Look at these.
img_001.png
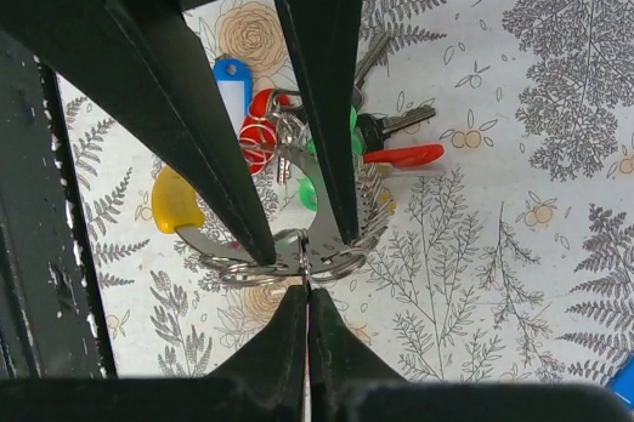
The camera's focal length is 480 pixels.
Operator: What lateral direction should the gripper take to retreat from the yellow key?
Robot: right
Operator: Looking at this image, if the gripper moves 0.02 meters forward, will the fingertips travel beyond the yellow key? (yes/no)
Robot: no
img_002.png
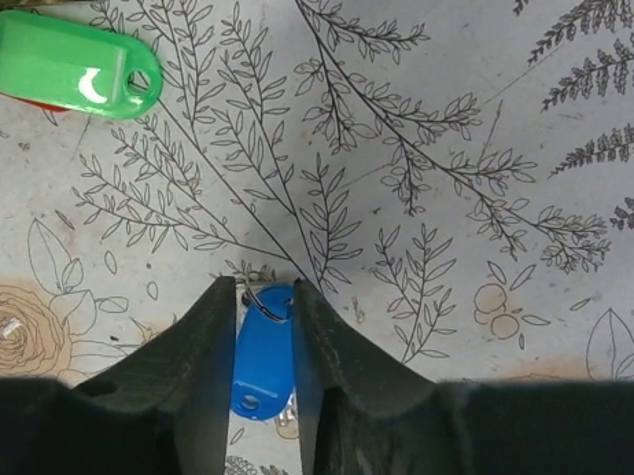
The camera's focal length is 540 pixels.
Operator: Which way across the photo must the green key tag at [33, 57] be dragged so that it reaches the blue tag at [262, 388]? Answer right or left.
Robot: right
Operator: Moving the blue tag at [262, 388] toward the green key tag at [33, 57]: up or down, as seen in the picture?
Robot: up
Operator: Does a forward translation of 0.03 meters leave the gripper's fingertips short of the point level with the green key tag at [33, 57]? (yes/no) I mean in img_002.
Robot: yes
